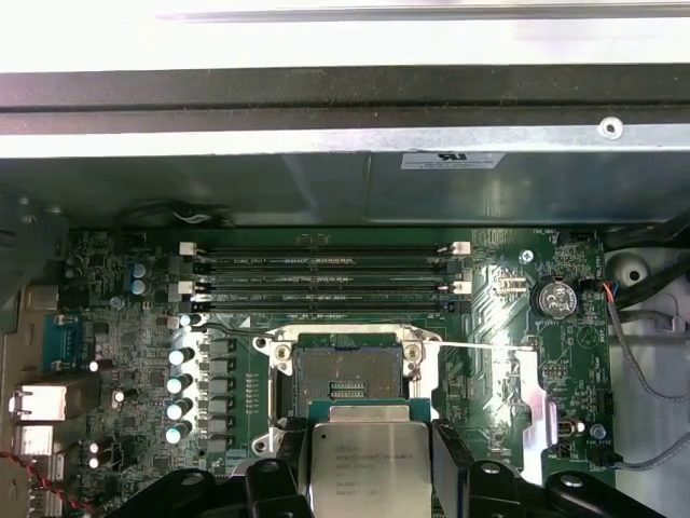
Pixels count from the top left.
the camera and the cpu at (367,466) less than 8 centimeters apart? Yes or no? No.
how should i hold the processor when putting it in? by its edges, without touching the contacts
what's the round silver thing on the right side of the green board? a coin cell battery
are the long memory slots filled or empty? empty
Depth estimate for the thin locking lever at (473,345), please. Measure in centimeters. Approx. 22.4 centimeters.
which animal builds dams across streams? a beaver
